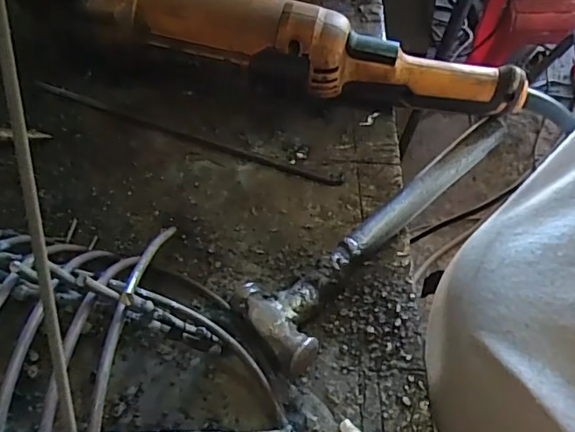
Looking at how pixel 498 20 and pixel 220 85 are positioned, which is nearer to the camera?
pixel 220 85

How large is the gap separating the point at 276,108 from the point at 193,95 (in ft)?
0.225

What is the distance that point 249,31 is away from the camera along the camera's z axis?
361mm

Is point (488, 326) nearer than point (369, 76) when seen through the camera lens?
Yes

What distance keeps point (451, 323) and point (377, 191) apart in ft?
0.366

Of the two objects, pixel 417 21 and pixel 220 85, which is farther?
pixel 417 21

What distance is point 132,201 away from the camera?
1.250ft

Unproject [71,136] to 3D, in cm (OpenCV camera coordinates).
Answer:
(-16.5, -6.0, 40.1)

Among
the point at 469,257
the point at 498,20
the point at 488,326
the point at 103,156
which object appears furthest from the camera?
the point at 498,20

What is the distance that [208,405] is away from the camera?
325 mm

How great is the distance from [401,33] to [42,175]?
4.368ft

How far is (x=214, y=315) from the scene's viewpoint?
1.138ft

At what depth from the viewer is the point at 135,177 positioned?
0.388 m

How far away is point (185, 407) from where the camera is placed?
32.5 centimetres

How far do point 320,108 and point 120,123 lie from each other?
0.154m

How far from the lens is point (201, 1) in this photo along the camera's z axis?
36.3 centimetres

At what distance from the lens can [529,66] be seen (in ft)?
4.727

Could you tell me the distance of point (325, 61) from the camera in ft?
1.181

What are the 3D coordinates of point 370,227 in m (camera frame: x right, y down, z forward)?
(0.054, 0.008, 0.345)

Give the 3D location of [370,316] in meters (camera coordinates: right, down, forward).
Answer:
(0.054, 0.065, 0.342)

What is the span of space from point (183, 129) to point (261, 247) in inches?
4.36

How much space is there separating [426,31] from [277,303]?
1.393m

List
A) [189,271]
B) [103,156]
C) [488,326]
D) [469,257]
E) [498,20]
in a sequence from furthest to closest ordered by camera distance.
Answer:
[498,20] > [103,156] > [189,271] > [469,257] > [488,326]
